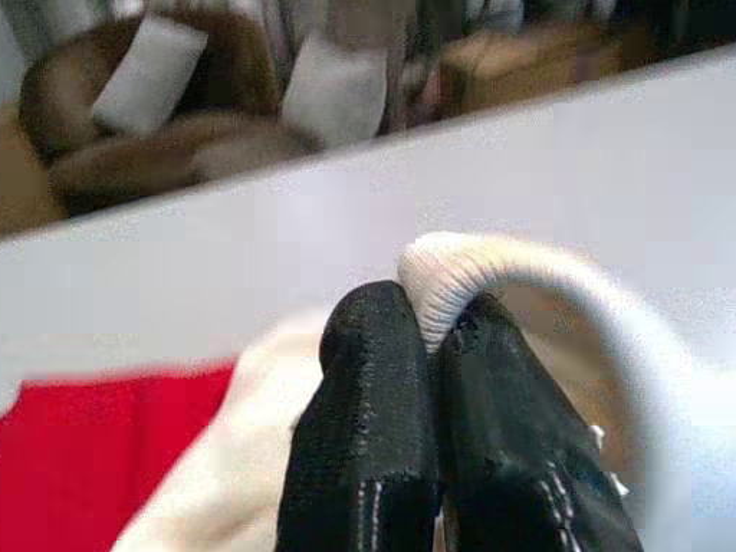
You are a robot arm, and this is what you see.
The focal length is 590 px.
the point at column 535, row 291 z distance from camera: 3.2in
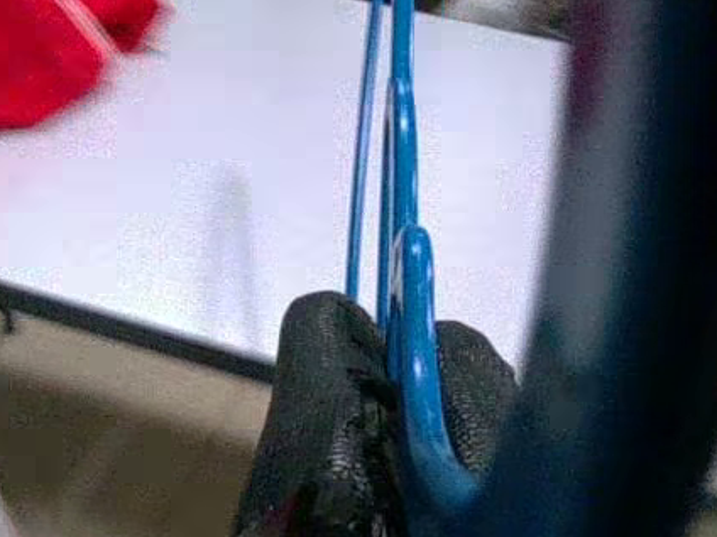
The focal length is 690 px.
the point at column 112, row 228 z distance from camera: 13.4in
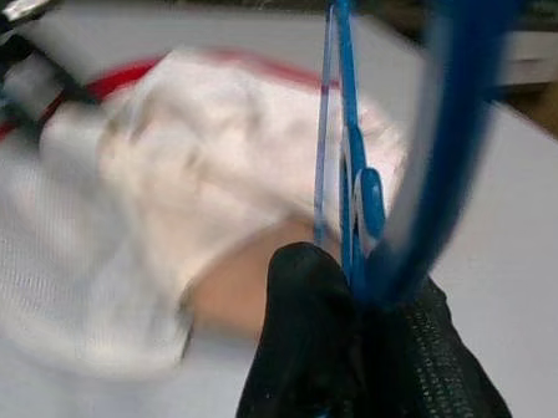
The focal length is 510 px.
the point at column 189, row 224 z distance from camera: 12.5in
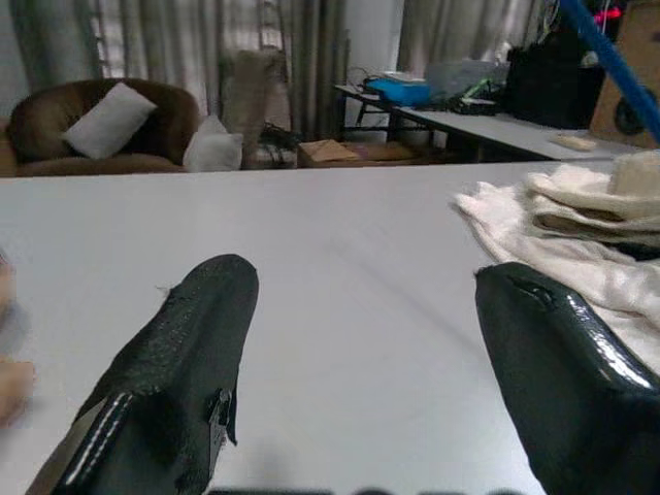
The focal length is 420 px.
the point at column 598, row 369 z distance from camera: 2.5in
